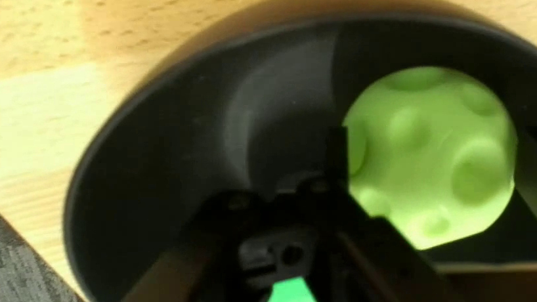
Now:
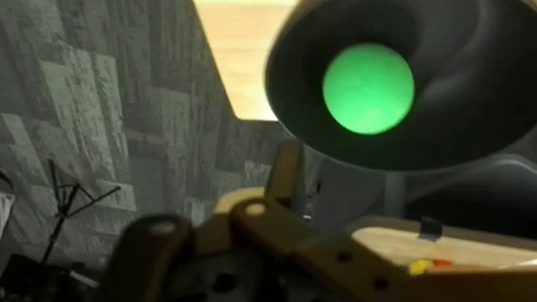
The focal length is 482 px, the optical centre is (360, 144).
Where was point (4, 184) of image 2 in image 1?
out of view
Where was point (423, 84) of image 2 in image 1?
hidden
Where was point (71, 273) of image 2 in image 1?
out of view
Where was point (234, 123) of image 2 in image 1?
hidden
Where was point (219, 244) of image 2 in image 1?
on the gripper
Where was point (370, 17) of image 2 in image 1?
[247, 145]
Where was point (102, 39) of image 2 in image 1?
hidden
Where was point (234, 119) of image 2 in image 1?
hidden
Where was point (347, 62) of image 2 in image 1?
hidden
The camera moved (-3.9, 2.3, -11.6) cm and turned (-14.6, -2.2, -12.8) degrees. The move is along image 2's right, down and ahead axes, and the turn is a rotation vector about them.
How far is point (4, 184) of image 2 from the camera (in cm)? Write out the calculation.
Match in image 1: out of view, so can't triangulate
Depth ≈ 227.2 cm
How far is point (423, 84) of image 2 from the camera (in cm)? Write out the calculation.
Match in image 1: hidden, so can't triangulate
Depth ≈ 34.9 cm
